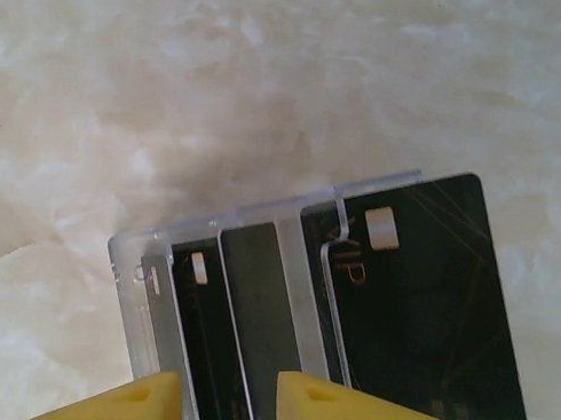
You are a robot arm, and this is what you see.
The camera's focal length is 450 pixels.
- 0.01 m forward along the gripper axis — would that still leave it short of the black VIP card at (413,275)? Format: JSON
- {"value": true}
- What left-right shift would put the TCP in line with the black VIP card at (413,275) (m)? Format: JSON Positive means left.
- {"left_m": -0.048}
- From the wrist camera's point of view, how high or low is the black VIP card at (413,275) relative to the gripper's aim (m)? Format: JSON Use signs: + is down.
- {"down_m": -0.009}
